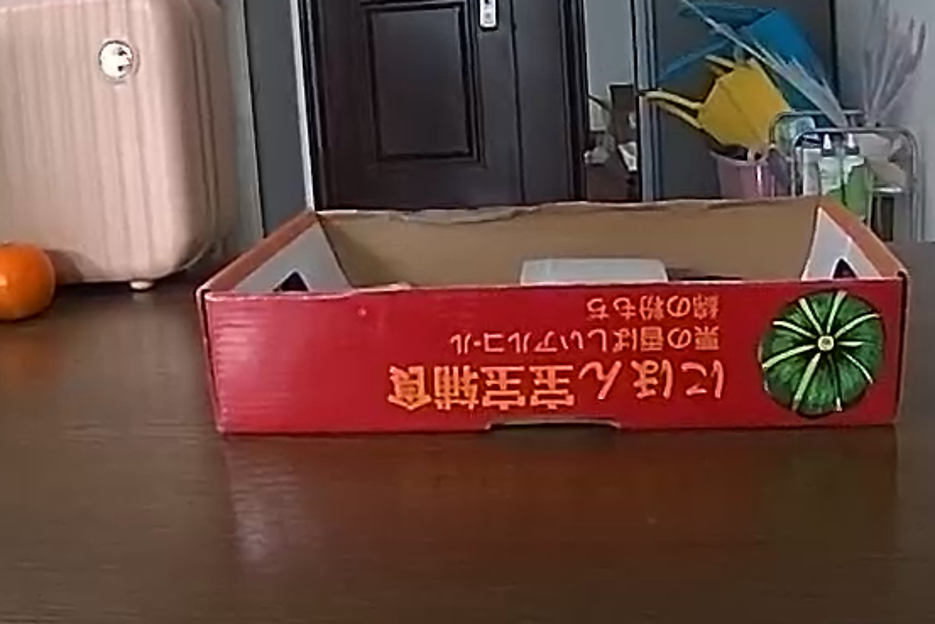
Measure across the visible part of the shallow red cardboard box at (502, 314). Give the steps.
Actual span ≈ 32.5 cm
Edge pixels: (200, 320), (909, 308)
Span in the image = √((909 − 200)² + (320 − 308)²) = 709 px
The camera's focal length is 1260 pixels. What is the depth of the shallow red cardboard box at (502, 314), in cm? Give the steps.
Depth = focal length × actual span ÷ span in the image = 1260 × 32.5 ÷ 709 = 57.8 cm
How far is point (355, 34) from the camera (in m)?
5.177
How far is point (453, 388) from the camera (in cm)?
57.5
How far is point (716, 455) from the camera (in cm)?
53.4
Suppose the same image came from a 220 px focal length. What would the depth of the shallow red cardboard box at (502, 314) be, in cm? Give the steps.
Depth = focal length × actual span ÷ span in the image = 220 × 32.5 ÷ 709 = 10.1 cm
